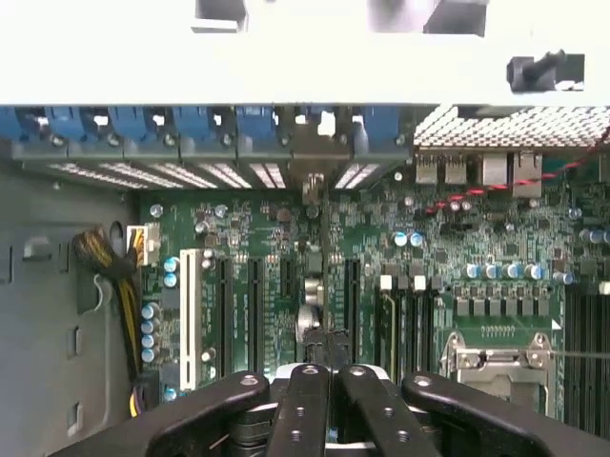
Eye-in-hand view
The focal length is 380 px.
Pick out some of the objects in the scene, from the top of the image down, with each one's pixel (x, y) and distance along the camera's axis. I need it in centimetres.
blue plastic clip: [196, 123]; 11.9 cm
blue plastic clip: [381, 123]; 12.0 cm
blue plastic clip: [136, 124]; 11.9 cm
blue plastic clip: [76, 124]; 11.9 cm
blue silver capacitor: [416, 240]; 23.3 cm
black memory slot: [224, 265]; 23.3 cm
blue silver capacitor: [170, 265]; 23.2 cm
black memory slot: [255, 266]; 23.6 cm
black memory slot: [353, 268]; 23.4 cm
blue silver capacitor: [512, 270]; 23.3 cm
blue silver capacitor: [533, 271]; 23.2 cm
blue silver capacitor: [563, 278]; 23.3 cm
blue silver capacitor: [170, 280]; 23.2 cm
blue silver capacitor: [152, 309]; 23.3 cm
white PCI slot: [191, 324]; 22.8 cm
blue silver capacitor: [147, 327]; 23.2 cm
blue silver capacitor: [148, 341]; 23.2 cm
blue silver capacitor: [148, 355]; 23.2 cm
blue silver capacitor: [170, 394]; 23.3 cm

